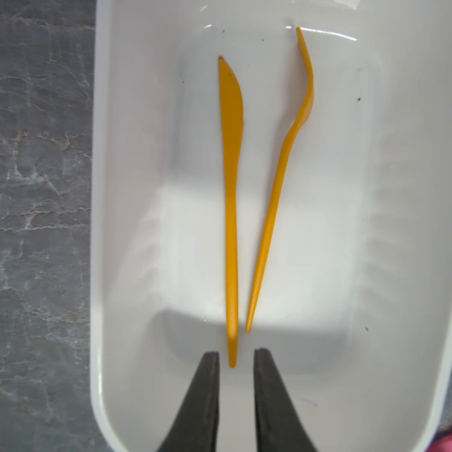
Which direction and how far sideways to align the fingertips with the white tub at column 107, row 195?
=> Left by 2.0in.
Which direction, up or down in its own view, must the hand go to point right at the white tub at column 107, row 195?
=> Up.
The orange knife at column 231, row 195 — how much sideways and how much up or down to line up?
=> Right by 0.1in; up by 1.1in.
